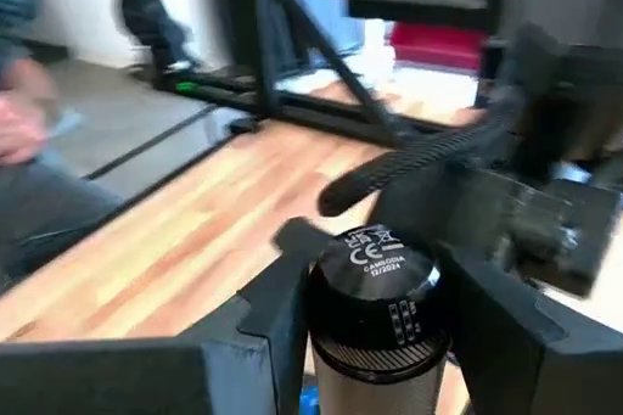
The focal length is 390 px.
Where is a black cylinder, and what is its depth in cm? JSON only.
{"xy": [374, 306], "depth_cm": 8.1}
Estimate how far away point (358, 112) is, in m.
0.502
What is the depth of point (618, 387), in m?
0.046
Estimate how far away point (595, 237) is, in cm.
13.5
